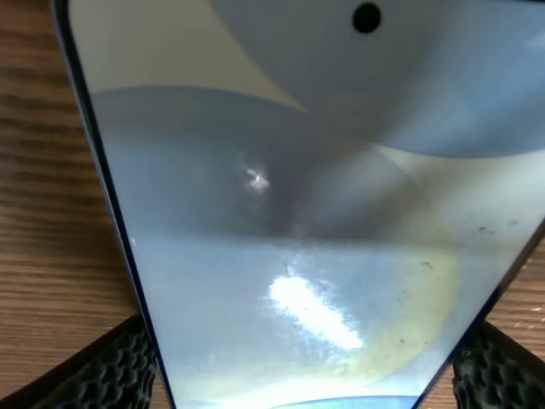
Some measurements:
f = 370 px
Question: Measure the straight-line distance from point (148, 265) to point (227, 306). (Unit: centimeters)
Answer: 1.9 cm

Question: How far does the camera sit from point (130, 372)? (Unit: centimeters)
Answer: 7.3 cm

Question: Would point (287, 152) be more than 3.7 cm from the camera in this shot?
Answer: Yes

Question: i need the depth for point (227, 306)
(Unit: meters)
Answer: 0.082 m

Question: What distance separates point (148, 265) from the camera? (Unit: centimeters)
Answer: 7.6 cm

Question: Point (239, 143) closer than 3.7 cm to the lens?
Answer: No

